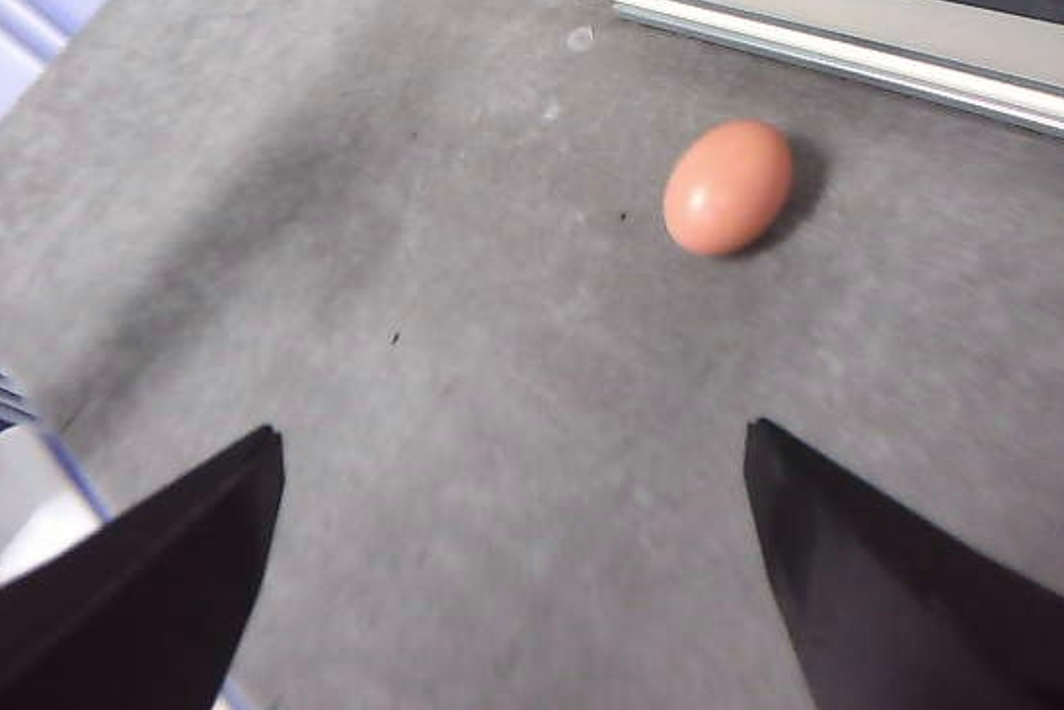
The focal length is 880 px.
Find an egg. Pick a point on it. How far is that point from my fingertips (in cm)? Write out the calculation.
Where the fingertips would meet: pixel (517, 450), depth ≈ 12.3 cm
Egg: pixel (725, 192), depth ≈ 33.7 cm
Forward = object depth - fingertip depth = 33.7 - 12.3 = 21.4 cm
Right of the fingertips ≈ 8.2 cm
Down from the fingertips ≈ -4.8 cm
Straight-line distance = √(forward² + right² + down²) = √(21.4² + 8.2² + (-4.8)²) = 23.4 cm
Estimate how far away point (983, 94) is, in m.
0.31
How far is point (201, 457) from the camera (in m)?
0.43
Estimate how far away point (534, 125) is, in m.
0.44
